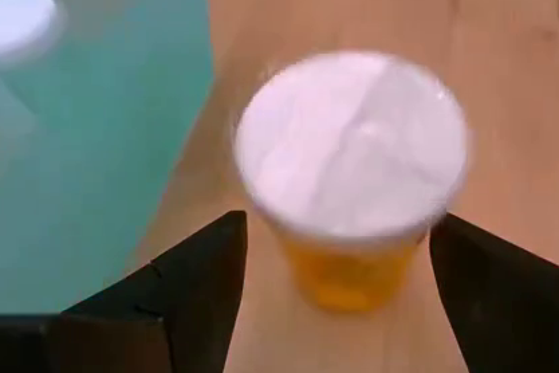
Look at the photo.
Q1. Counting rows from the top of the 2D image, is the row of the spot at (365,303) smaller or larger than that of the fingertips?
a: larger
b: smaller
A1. a

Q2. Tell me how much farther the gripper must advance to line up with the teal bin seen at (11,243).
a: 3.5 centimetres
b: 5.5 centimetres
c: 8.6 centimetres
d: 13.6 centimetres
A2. a

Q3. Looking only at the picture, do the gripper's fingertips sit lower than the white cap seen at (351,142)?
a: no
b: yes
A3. b

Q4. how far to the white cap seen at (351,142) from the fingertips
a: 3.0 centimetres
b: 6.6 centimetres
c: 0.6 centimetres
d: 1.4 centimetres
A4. a

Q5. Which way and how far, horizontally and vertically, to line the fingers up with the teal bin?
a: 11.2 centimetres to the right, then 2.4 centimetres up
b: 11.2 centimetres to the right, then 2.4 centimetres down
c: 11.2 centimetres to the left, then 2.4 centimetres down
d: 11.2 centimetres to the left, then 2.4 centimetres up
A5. c

